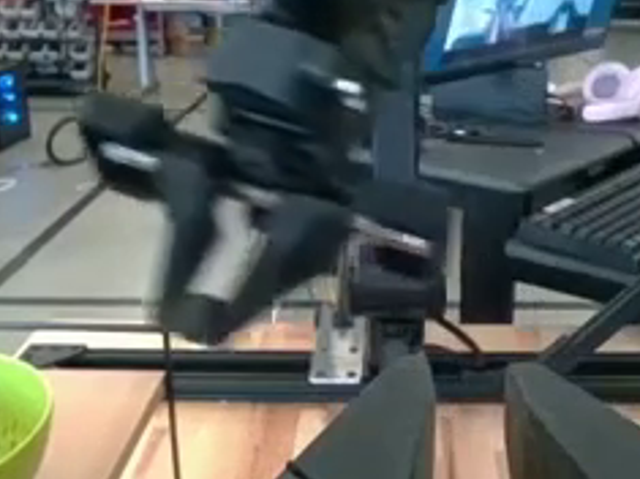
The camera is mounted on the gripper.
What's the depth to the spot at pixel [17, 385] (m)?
0.491 m
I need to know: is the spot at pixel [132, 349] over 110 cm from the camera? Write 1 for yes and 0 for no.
0
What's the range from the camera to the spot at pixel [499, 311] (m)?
0.988 m
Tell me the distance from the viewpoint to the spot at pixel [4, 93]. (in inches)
165.4 in
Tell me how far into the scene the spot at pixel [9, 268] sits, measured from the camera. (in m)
2.989 m
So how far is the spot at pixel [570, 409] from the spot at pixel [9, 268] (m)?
3.083 m
